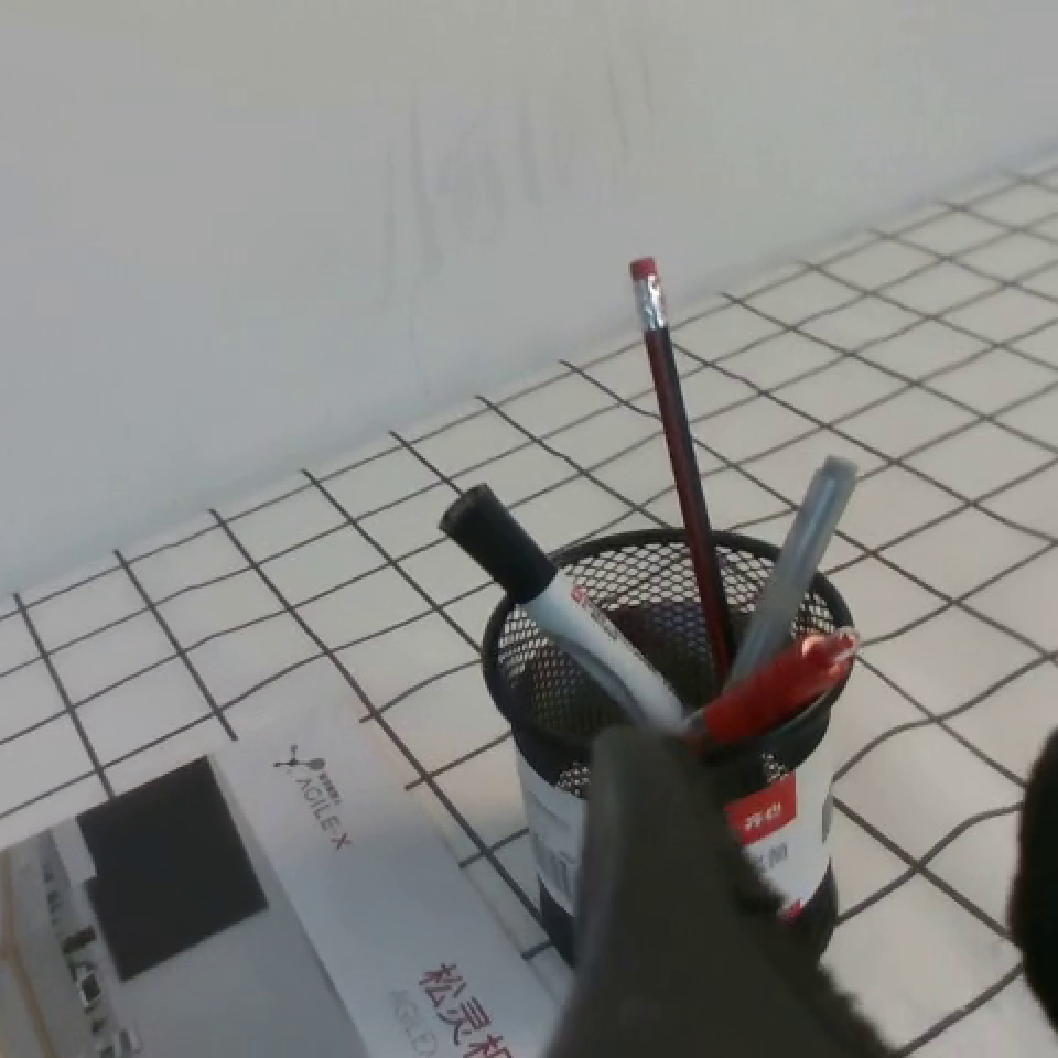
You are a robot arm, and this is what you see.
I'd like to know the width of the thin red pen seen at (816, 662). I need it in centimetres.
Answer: I'd estimate 1.3 cm.
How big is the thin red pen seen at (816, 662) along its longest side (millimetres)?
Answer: Around 45 mm, longest side.
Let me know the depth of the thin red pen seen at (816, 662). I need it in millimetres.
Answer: Around 306 mm.
